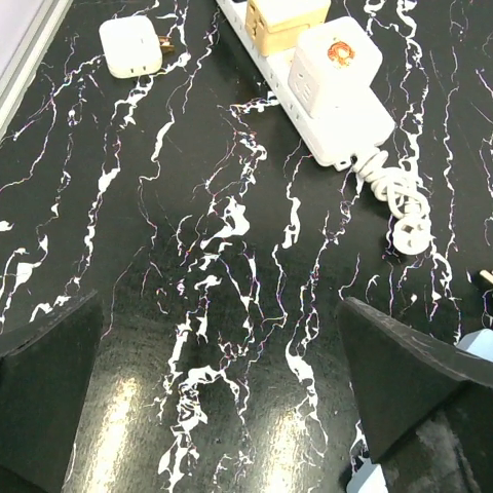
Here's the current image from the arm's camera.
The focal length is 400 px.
Q1. In the camera image, the white adapter is absent from which side of the loose white charger: right or left?
A1. Left

Q2. If the loose white charger started tipping sideways toward the white adapter, which side of the loose white charger, right or left as the camera sees it, would need a brace?
A2. Right

